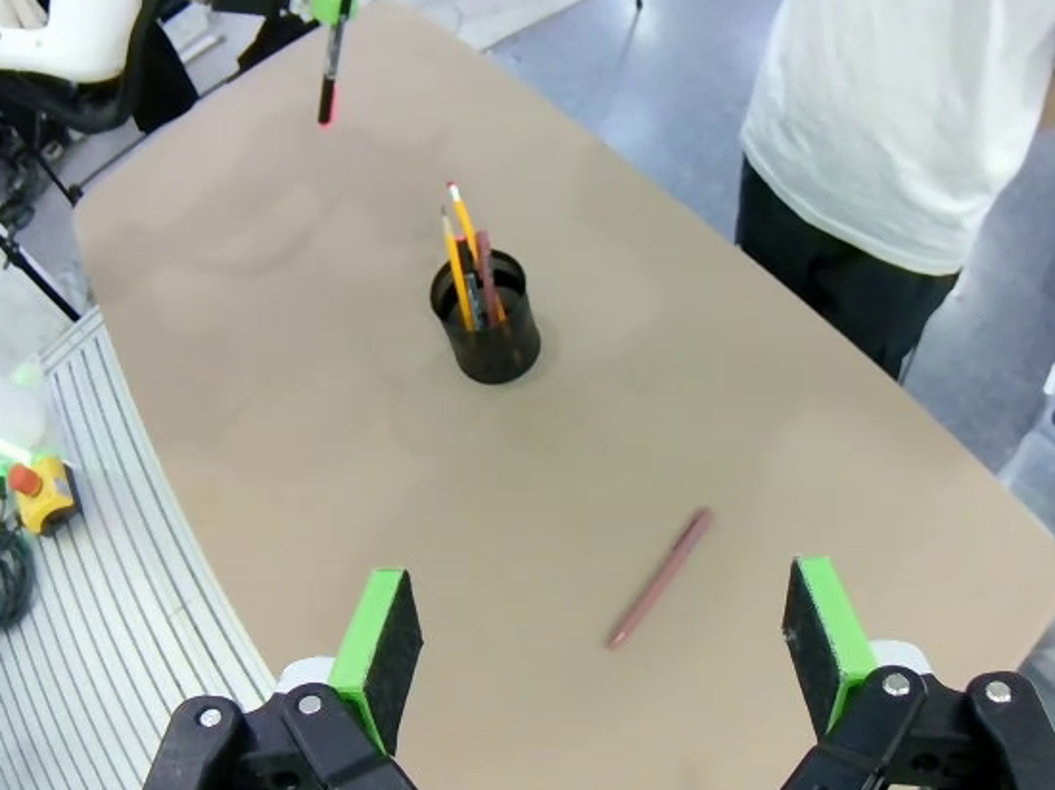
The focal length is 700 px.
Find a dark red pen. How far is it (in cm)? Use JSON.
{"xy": [662, 578], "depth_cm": 54.4}
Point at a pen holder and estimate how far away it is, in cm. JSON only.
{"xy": [492, 334], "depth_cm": 56.6}
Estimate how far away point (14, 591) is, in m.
0.669
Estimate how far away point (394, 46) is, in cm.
89.0
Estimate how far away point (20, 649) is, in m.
0.653
